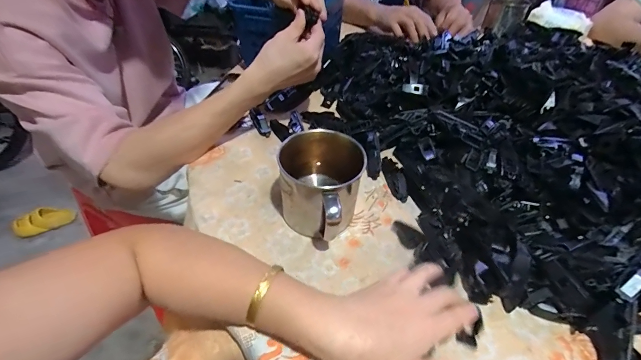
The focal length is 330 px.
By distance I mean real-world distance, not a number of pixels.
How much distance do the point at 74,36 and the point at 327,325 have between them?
0.500 m

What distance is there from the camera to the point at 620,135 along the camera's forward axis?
0.420 metres

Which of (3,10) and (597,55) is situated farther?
(597,55)

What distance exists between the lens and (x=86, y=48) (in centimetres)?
47.5

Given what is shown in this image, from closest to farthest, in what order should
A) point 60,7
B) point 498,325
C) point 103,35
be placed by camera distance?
point 498,325
point 60,7
point 103,35

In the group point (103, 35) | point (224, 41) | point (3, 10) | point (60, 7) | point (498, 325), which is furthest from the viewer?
point (224, 41)

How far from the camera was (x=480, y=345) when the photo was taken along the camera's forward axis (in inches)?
11.94

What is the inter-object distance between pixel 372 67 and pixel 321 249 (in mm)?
411

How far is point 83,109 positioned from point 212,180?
0.189m

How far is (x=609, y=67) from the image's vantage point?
21.95 inches

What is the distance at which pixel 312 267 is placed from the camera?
351mm

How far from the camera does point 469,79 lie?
533 mm

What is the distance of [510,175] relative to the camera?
40.2cm

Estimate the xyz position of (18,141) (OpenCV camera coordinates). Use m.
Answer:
(-1.295, -0.166, 1.392)

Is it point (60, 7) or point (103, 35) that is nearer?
point (60, 7)

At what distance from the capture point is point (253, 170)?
1.482 feet

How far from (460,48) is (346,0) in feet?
1.222

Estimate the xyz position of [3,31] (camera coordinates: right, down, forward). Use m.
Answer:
(-0.363, -0.170, 0.372)

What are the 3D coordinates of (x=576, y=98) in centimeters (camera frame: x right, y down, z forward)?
(37.9, -12.1, 48.1)

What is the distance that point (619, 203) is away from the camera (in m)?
0.363

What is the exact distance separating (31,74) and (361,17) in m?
0.742

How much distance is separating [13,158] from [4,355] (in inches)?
61.14

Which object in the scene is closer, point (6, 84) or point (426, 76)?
point (6, 84)
